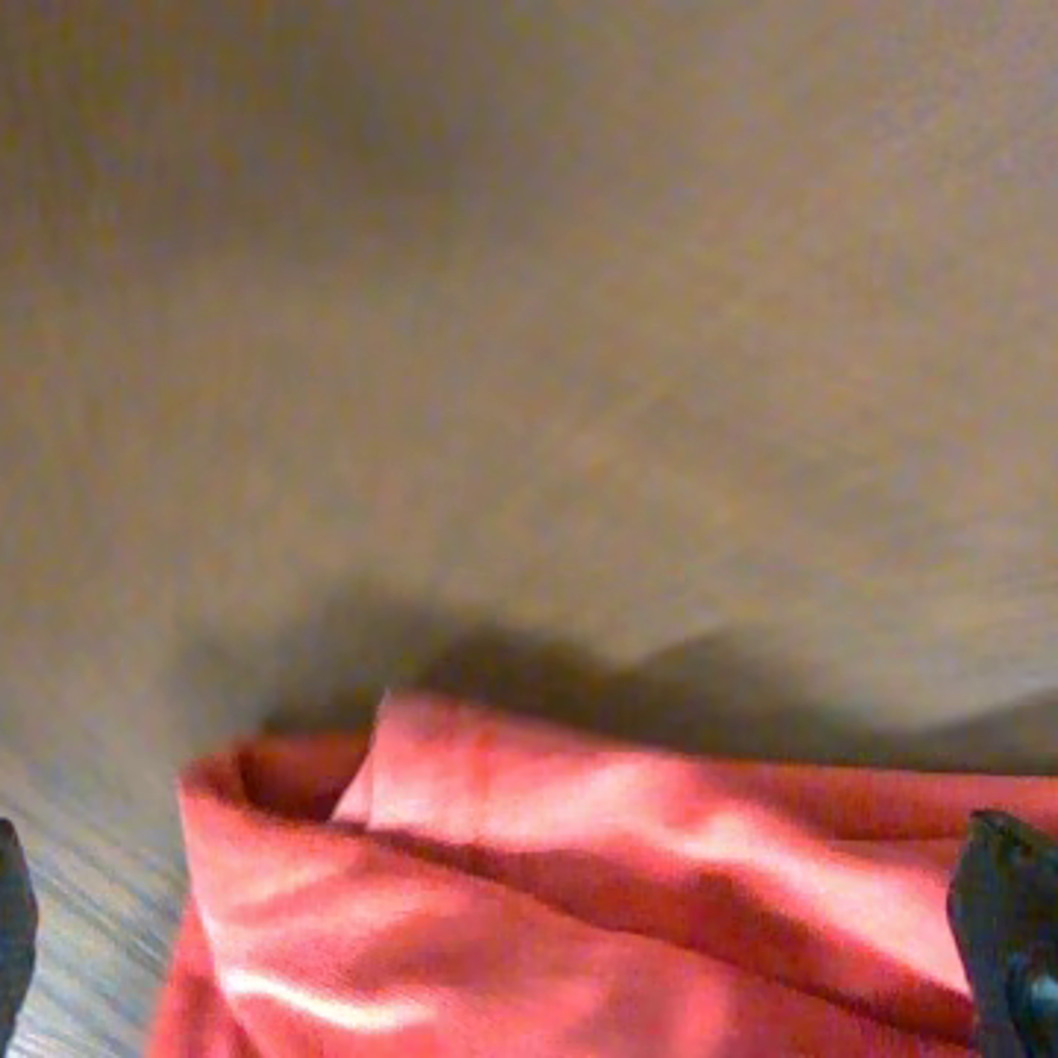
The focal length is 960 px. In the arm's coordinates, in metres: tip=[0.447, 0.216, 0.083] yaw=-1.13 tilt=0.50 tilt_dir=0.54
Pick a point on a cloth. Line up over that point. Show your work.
Cloth: at (492, 883)
Spot straight below the gripper: (516, 736)
Error right in the image ≈ -0.004 m
Error up in the image ≈ -0.026 m
Image right, in the arm's axes = (cos(yaw), sin(yaw)) = (cos(-1.13), sin(-1.13)) = (0.427, -0.904)
Image up, in the arm's axes = (-sin(yaw), cos(yaw)) = (0.904, 0.427)
Move = error right * image right + error up * image up = -0.004 * (0.427, -0.904) + (-0.026) * (0.904, 0.427) = (-0.025, -0.007) m
Target = tip + move = (0.447, 0.216) + (-0.025, -0.007) = (0.422, 0.209) m
Distance to move = sqrt((-0.025)^2 + (-0.007)^2) = 0.026 m
Lined up to begin with (within 0.02 m)? 0.026 >= 0.02, so no
